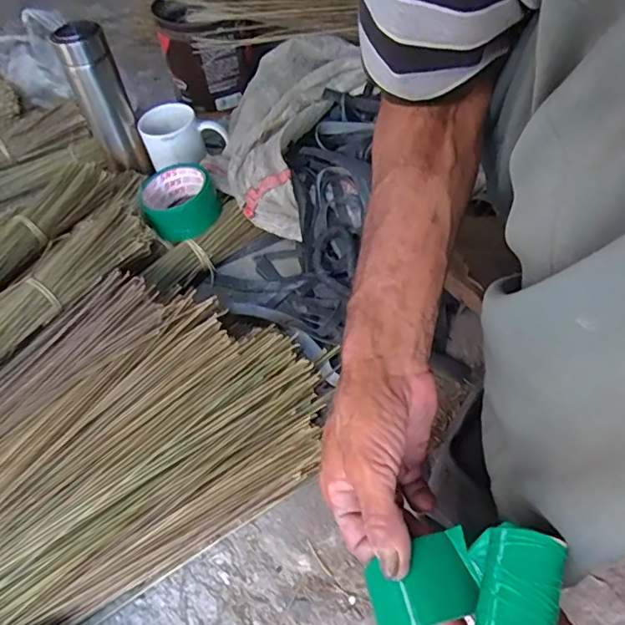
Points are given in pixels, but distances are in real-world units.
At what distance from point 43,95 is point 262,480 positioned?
80.6cm

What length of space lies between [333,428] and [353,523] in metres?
0.066

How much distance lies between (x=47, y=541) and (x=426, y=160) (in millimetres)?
430

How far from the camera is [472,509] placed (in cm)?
39.6

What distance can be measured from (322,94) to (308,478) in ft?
1.855

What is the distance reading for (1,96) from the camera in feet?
2.967

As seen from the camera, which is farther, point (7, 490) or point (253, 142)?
point (253, 142)

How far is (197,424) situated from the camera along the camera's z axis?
1.616 feet

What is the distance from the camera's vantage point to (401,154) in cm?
35.9

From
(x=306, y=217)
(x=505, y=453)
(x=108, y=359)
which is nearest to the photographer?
(x=505, y=453)

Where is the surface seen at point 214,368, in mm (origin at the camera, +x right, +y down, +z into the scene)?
(-97, 55, 517)

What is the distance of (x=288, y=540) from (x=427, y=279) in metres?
0.266

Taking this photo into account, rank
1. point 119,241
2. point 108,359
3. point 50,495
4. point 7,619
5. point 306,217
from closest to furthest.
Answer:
point 7,619, point 50,495, point 108,359, point 119,241, point 306,217

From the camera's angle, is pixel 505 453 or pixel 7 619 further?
pixel 7 619

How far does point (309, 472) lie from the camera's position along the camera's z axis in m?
0.478

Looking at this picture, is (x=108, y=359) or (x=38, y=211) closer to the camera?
(x=108, y=359)

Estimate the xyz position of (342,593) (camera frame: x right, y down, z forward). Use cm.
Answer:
(2.6, 23.6, 43.8)

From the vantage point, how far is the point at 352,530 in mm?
340

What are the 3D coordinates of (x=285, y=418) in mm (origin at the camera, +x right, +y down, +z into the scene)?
(-26, 101, 500)

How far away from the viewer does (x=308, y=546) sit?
0.454m

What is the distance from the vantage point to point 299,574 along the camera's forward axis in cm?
44.6

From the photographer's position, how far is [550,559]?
0.876ft

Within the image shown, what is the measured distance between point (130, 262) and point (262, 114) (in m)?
0.303
